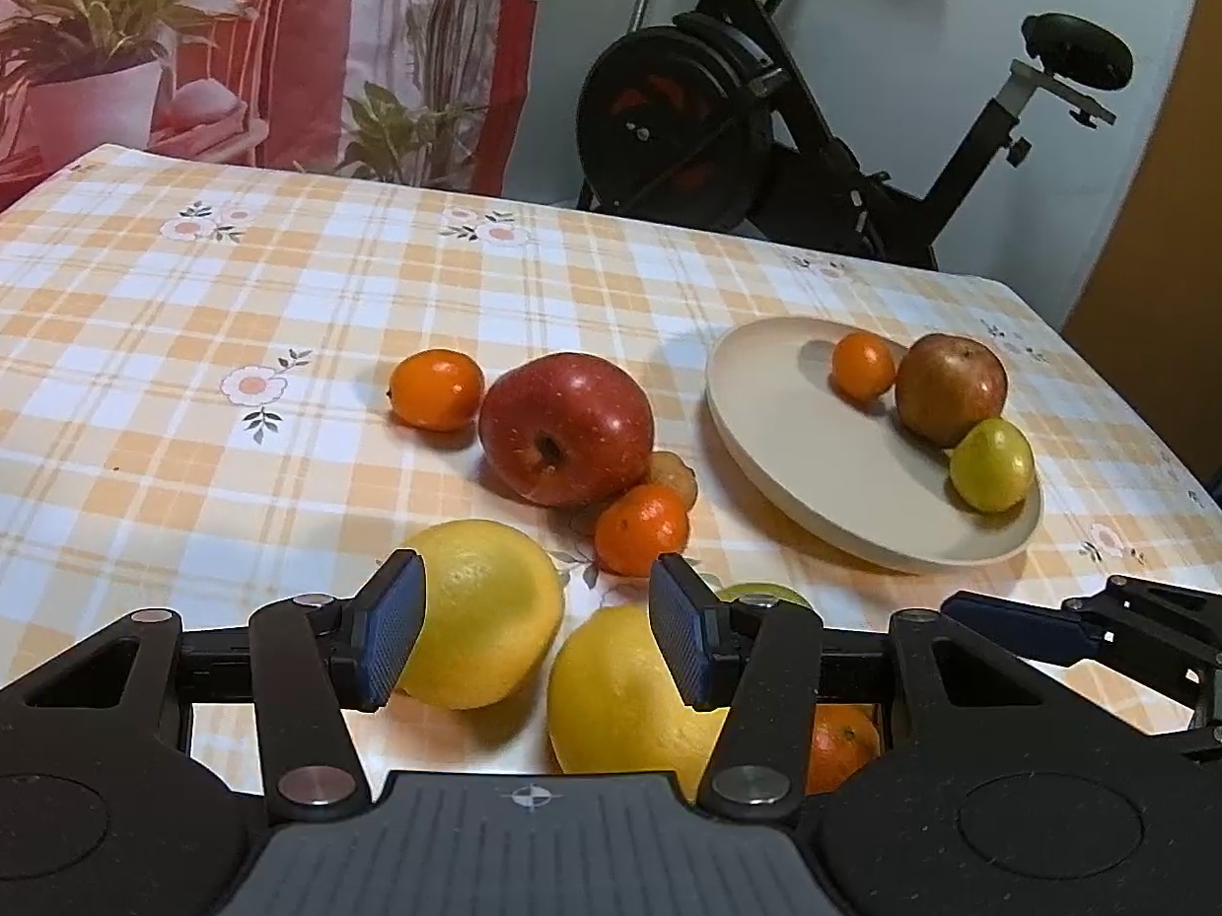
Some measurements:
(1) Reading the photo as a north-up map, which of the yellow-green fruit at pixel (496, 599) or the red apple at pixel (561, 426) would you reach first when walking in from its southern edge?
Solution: the yellow-green fruit
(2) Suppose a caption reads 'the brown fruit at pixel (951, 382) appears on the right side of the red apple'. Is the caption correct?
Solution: yes
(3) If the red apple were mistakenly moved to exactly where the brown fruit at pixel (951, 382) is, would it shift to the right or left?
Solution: right
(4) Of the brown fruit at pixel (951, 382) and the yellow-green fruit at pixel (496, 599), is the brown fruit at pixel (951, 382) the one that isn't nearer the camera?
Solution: yes
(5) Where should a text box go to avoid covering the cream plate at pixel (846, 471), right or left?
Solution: left
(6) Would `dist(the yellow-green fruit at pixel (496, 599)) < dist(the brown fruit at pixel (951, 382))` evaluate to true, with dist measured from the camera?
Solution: yes
